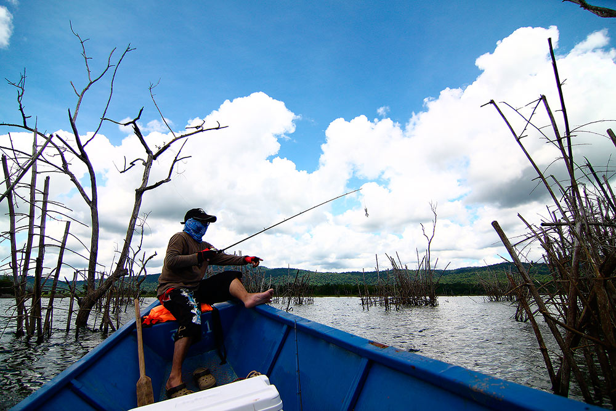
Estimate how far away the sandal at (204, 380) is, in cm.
304.9
